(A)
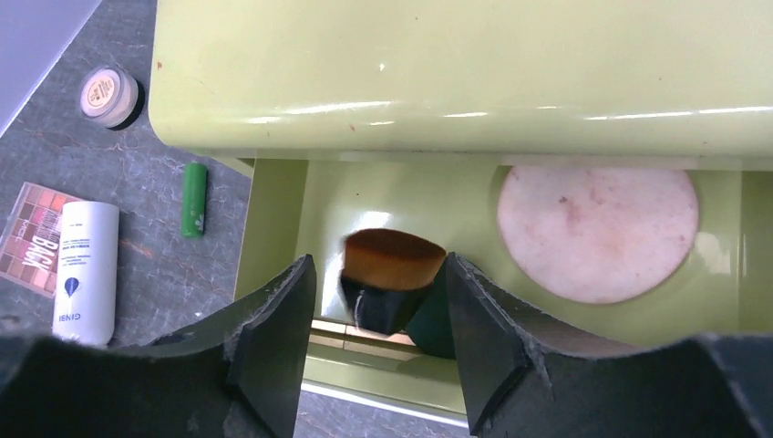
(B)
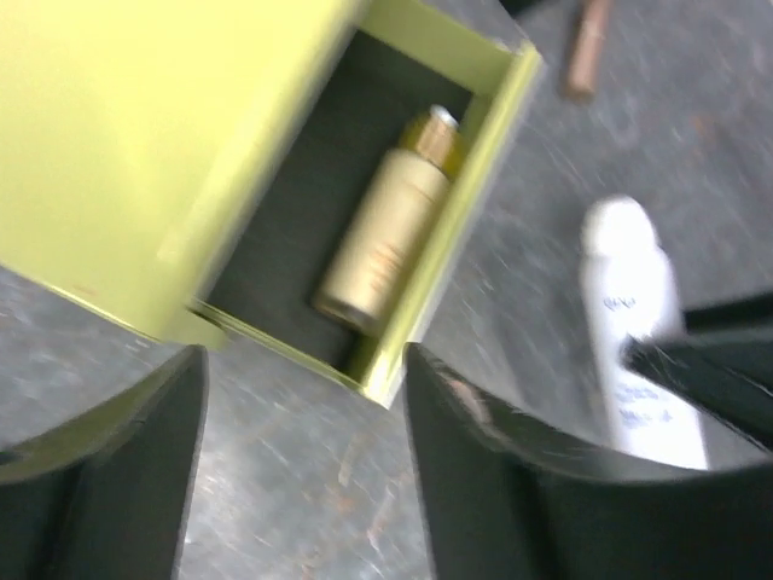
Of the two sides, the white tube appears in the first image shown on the left.
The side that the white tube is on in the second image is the right.
